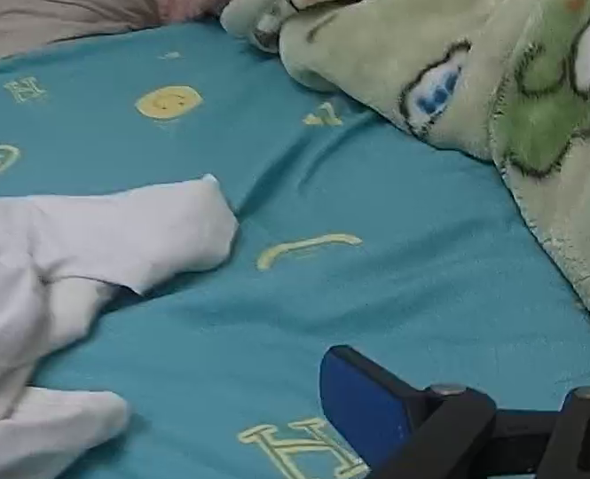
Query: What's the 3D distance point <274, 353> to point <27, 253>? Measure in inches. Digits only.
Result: 6.5
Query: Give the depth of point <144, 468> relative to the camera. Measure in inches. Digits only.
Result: 11.0
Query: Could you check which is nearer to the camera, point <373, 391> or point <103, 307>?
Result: point <373, 391>
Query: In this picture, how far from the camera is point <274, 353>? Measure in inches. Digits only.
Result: 13.7
